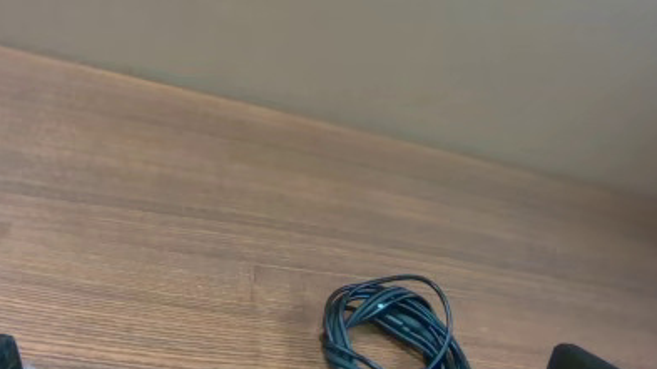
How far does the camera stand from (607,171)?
773 millimetres

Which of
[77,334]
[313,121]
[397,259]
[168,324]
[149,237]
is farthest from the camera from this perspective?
[313,121]

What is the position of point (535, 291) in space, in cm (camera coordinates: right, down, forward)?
(18.1, 9.4, 49.0)

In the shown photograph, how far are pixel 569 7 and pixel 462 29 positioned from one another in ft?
0.41

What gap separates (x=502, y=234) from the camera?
560 millimetres

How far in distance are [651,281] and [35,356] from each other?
22.83 inches

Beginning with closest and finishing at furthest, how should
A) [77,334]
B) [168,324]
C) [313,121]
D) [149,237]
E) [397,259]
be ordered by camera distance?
1. [77,334]
2. [168,324]
3. [149,237]
4. [397,259]
5. [313,121]

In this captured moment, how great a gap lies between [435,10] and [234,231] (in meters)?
0.35

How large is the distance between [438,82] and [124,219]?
41.6 centimetres

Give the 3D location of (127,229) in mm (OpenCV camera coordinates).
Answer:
(-140, 32, 370)

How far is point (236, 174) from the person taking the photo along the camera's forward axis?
48.2cm

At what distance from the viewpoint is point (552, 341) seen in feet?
1.43

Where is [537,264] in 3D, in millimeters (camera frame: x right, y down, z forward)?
(198, 76, 532)

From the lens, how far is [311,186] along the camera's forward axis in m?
0.51

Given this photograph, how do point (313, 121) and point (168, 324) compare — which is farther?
point (313, 121)

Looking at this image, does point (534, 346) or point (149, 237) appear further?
point (534, 346)

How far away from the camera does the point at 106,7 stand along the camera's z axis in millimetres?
539

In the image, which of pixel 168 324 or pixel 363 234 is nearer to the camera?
pixel 168 324

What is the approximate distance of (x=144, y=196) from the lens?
409 millimetres

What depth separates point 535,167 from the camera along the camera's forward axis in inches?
29.52

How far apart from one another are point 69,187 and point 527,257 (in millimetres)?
416

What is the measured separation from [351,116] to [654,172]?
17.82 inches

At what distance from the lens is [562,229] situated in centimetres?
61.9
